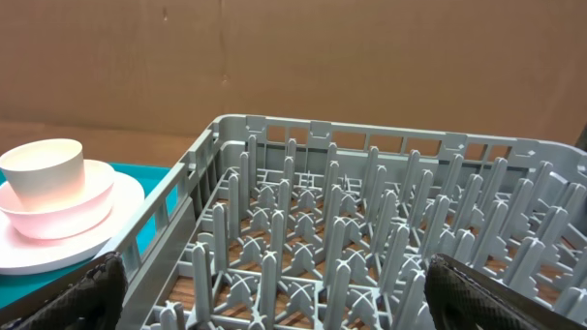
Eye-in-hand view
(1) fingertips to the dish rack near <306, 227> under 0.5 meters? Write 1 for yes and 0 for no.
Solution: 1
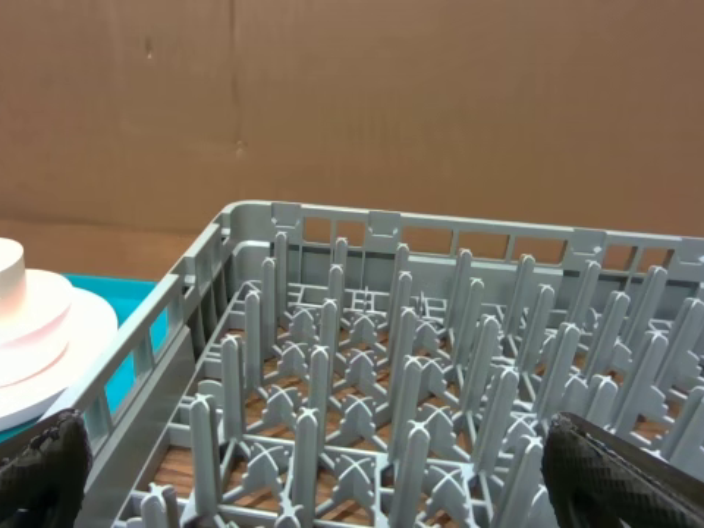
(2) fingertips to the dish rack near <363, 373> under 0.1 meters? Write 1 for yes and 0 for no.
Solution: 0
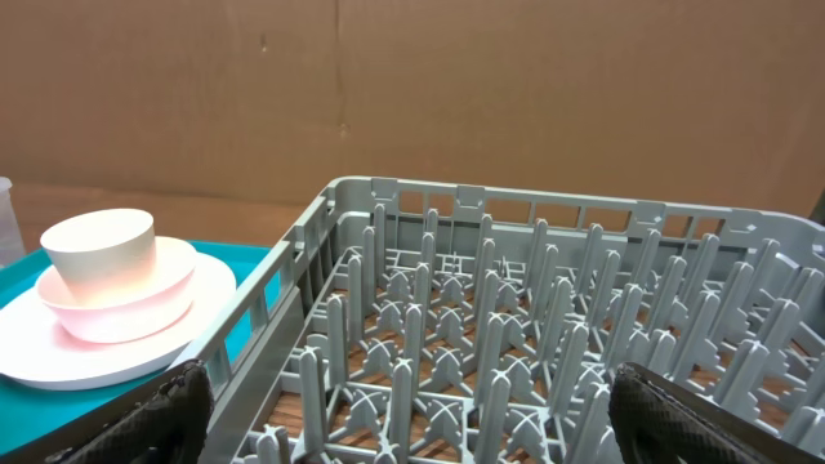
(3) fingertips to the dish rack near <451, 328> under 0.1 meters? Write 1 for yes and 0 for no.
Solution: 0
